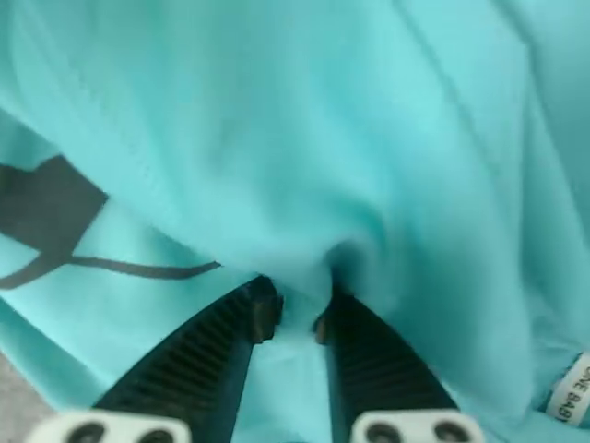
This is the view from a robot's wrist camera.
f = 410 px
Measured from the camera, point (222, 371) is 92mm away.
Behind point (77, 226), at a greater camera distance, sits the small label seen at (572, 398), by 20mm.
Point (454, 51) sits 100mm from the camera.
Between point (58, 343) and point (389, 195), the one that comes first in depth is point (389, 195).
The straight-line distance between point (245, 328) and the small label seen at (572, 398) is 120mm.
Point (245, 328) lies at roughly 110mm from the camera.
